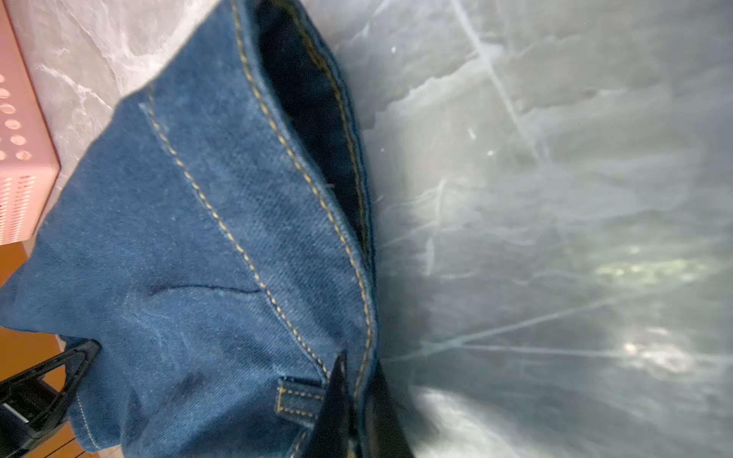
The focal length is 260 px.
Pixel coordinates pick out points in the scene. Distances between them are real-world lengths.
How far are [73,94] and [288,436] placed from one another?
0.985ft

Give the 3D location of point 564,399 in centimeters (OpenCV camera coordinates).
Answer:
(5.7, 4.6, 7.1)

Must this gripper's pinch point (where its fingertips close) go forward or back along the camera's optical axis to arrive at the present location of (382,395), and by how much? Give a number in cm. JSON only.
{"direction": "back", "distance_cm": 2.2}

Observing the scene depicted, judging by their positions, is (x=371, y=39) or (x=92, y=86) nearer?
(x=371, y=39)

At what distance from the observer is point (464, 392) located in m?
0.09

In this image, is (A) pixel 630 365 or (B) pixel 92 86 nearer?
(A) pixel 630 365

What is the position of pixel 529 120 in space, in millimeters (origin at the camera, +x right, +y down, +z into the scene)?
(42, -24, 64)

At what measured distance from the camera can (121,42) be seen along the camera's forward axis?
0.16 m

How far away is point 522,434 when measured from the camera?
79 mm

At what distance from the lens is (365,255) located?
0.09 meters

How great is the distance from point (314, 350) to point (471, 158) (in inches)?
3.52

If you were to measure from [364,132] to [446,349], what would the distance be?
74 mm

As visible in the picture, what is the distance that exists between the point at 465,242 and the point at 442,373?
0.147ft

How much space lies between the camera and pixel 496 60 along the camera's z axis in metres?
0.07

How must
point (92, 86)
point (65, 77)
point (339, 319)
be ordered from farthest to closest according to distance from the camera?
point (65, 77), point (92, 86), point (339, 319)

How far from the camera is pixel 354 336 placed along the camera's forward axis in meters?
0.10

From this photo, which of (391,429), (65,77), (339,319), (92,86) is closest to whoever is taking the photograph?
(391,429)

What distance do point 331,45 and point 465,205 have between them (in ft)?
0.21

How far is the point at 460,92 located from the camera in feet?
0.23

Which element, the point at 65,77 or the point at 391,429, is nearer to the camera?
the point at 391,429

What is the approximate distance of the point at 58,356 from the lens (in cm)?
26.7

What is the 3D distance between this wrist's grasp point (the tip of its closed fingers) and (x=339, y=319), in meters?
0.02

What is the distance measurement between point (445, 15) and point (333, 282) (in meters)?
0.08

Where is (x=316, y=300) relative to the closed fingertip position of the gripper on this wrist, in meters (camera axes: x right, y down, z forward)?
(-0.015, -0.022, 0.004)

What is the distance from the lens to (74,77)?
21.0 cm

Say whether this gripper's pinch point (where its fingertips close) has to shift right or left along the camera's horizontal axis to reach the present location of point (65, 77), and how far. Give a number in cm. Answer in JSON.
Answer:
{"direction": "left", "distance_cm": 25.0}

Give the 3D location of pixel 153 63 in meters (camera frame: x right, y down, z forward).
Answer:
(-0.115, -0.084, 0.145)
